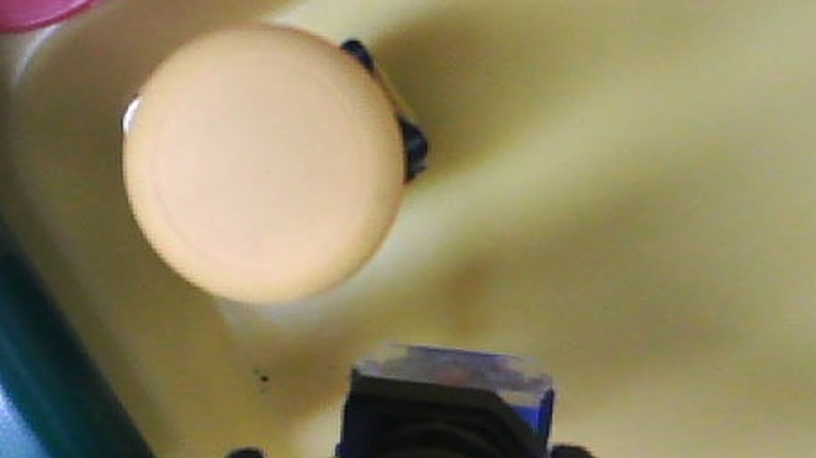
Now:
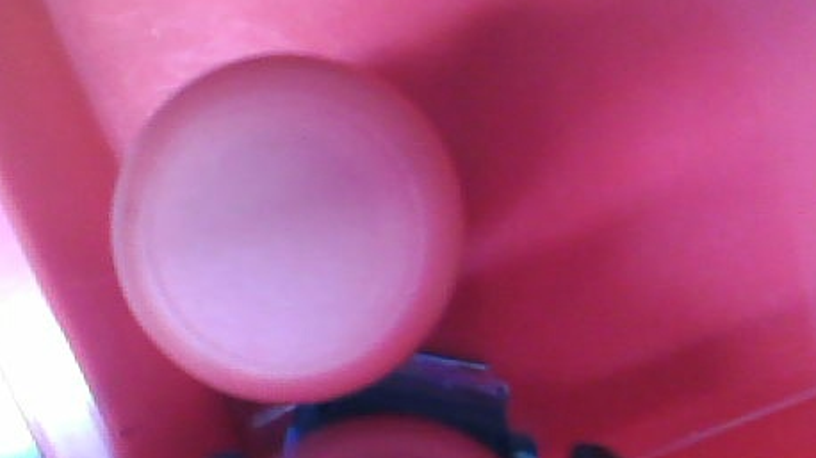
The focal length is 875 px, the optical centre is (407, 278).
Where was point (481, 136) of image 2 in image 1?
out of view
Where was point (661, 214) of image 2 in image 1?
out of view
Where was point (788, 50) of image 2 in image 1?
out of view
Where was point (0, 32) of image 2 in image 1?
out of view
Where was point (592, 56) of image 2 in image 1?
out of view
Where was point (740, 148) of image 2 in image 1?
out of view
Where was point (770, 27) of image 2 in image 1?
out of view
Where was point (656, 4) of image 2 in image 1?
out of view
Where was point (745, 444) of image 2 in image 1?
out of view
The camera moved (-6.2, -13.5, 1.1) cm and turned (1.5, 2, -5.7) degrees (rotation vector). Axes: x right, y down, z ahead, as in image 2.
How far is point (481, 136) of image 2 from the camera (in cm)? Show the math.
Match in image 1: out of view, so can't triangulate
Depth by eye ≈ 17.1 cm
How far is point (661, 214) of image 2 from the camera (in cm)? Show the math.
Match in image 1: out of view, so can't triangulate
Depth by eye ≈ 17.3 cm
